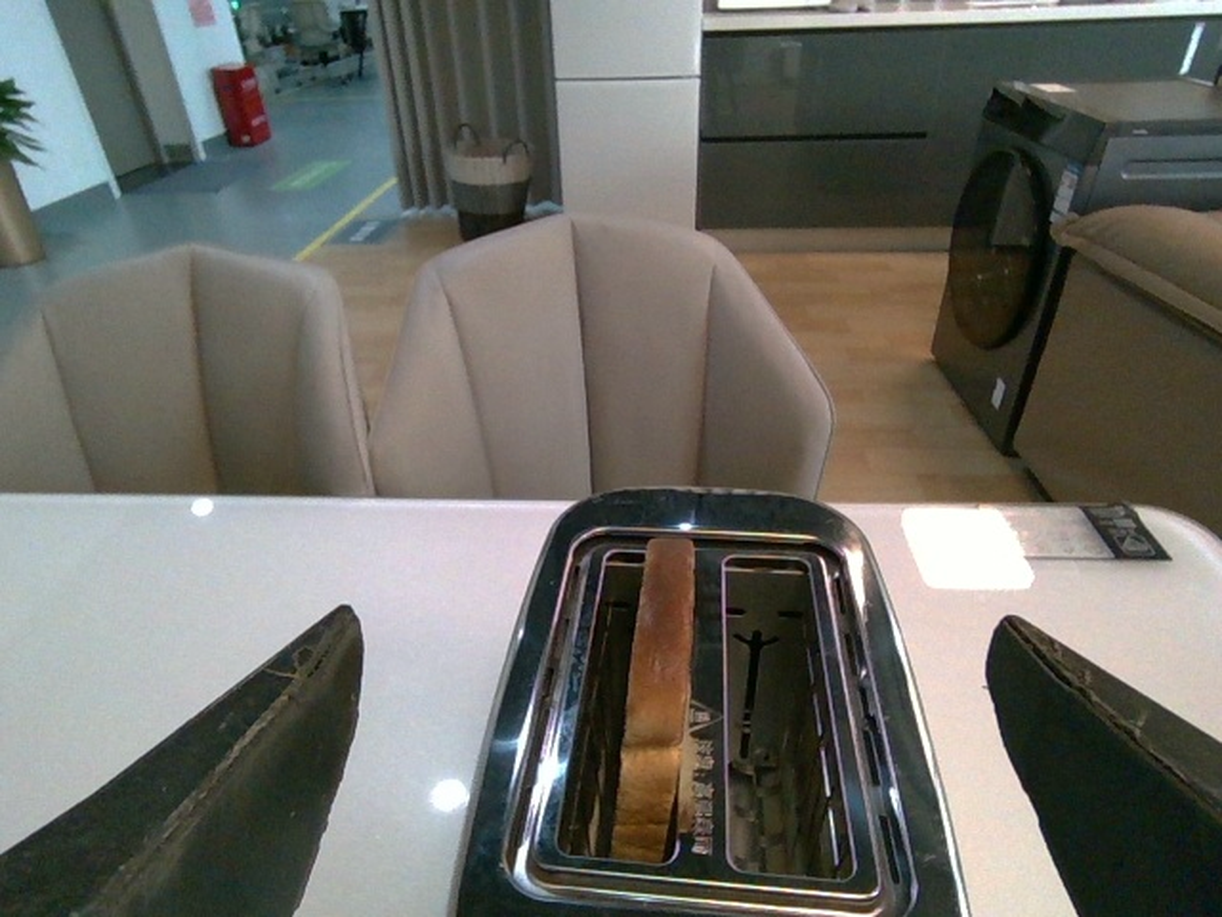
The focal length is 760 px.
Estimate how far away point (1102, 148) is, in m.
1.66
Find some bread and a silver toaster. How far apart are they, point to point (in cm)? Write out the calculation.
Bread: pixel (659, 688), depth ~ 24.3 cm
Silver toaster: pixel (879, 765), depth ~ 25.4 cm
Difference across the image ~ 8.0 cm
Depth difference = 25.4 - 24.3 = 1.1 cm
Straight-line distance = sqrt(difference across the image**2 + depth difference**2) = sqrt(8.0**2 + 1.1**2) = 8.1 cm
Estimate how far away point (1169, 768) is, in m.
0.07
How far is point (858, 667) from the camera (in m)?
0.29
